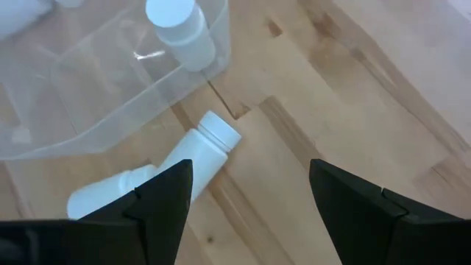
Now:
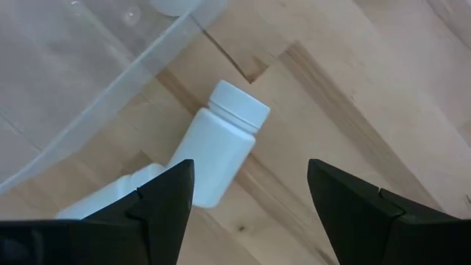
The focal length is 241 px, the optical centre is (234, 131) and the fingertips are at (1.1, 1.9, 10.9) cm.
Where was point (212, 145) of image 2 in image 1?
[193, 153]
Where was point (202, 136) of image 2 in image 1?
[187, 146]
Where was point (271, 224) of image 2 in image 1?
[235, 238]
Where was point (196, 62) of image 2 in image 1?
[200, 101]
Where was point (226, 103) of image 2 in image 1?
[209, 126]
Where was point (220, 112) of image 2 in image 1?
[204, 132]
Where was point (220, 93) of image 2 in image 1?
[207, 119]
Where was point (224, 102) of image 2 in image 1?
[208, 125]
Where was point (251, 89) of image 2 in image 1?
[235, 124]
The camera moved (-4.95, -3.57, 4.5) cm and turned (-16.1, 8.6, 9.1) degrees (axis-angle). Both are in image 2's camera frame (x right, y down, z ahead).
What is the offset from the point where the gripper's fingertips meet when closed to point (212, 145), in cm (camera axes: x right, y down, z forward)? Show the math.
Same point in image 1: (193, 153)
Lens distortion: small
With the camera's turn undone = (193, 153) rotated by (16.1, -8.6, -9.1) degrees = (153, 94)
Disparity in x = 153 - 212 = -59 px
Pixels from centre = 153 - 234 = -81 px
Depth = (focal length · move right - pixels from centre · move ahead) / disparity = (241 · (-4.95) - (-81) · 4.5) / (-59) = (-1192.95 - (-364.5)) / (-59) = -828.45 / (-59) = 14.0 cm
Right of the camera = (x - centre x) · depth / focal length = (212 - 234) · 14.0 / 241 = -1.3 cm
Down from the camera = (y - centre y) · depth / focal length = (145 - 131) · 14.0 / 241 = 0.8 cm
Offset = (right, down, depth) - fingertips = (-1.3, 0.8, 14.0) - (1.1, 1.9, 10.9) = (-2.4, -1.1, 3.1) cm
Between the fingers? no
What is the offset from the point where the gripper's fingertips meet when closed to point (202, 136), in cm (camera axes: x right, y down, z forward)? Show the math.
Same point in image 1: (187, 146)
Lens distortion: small
With the camera's turn undone = (187, 146) rotated by (16.1, -8.6, -9.1) degrees = (144, 88)
Disparity in x = 144 - 202 = -58 px
Pixels from centre = 144 - 234 = -90 px
Depth = (focal length · move right - pixels from centre · move ahead) / disparity = (241 · (-4.95) - (-90) · 4.5) / (-58) = (-1192.95 - (-405)) / (-58) = -787.95 / (-58) = 13.6 cm
Right of the camera = (x - centre x) · depth / focal length = (202 - 234) · 13.6 / 241 = -1.8 cm
Down from the camera = (y - centre y) · depth / focal length = (136 - 131) · 13.6 / 241 = 0.3 cm
Offset = (right, down, depth) - fingertips = (-1.8, 0.3, 13.6) - (1.1, 1.9, 10.9) = (-2.9, -1.6, 2.7) cm
Between the fingers? no
